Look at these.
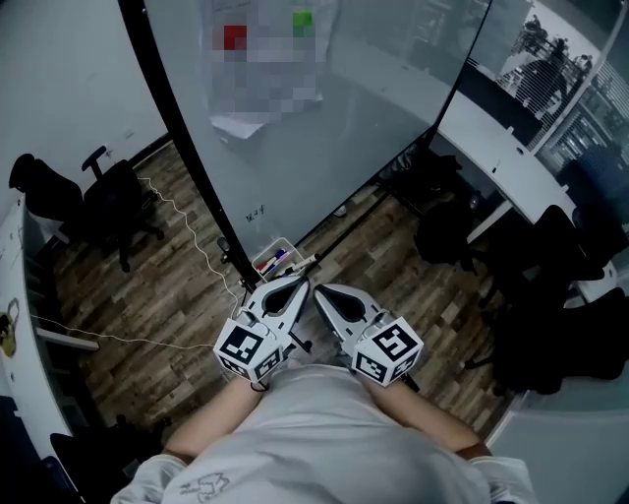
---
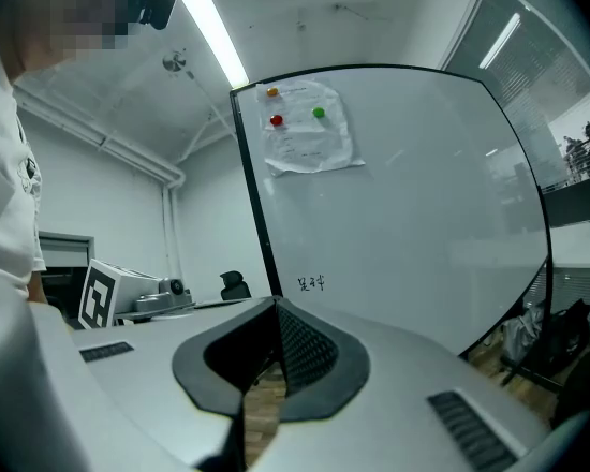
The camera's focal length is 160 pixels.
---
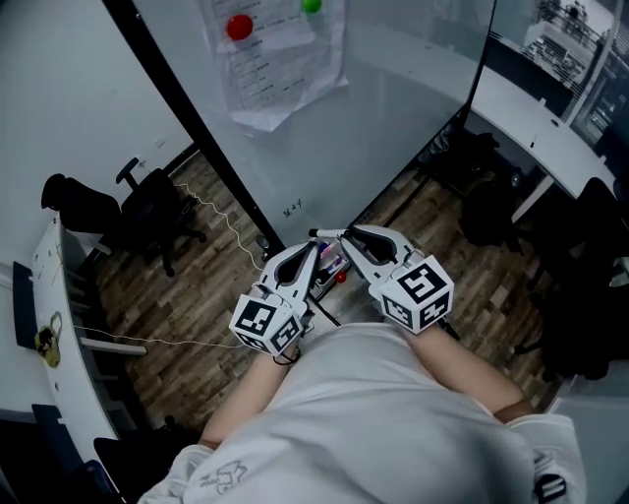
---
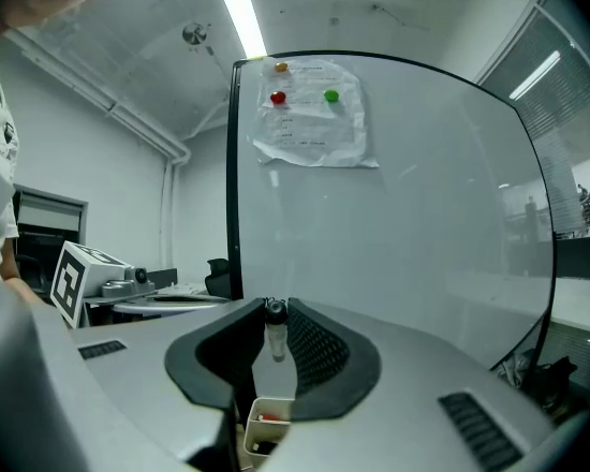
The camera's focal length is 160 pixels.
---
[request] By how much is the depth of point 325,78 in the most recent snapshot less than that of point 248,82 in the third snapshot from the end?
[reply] 93.8cm
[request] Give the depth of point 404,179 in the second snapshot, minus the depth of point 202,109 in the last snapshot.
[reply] -169.0cm
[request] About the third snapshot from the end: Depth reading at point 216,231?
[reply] about 229.2cm
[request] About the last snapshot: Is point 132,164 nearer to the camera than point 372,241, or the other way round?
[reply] point 372,241
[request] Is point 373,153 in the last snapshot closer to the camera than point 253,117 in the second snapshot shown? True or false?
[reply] true
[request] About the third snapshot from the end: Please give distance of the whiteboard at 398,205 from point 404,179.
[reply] about 6.5cm
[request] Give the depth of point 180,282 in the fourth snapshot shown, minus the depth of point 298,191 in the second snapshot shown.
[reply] 181.6cm
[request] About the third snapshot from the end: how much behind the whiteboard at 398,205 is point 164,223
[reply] about 178.1cm
